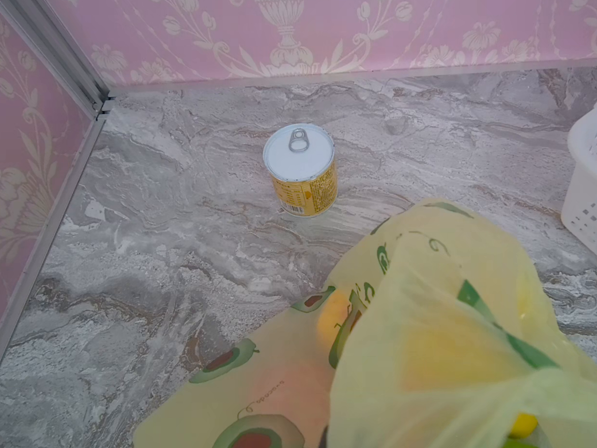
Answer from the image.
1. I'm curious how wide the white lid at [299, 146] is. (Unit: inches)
2.9 inches
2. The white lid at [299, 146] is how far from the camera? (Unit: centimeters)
34.5 centimeters
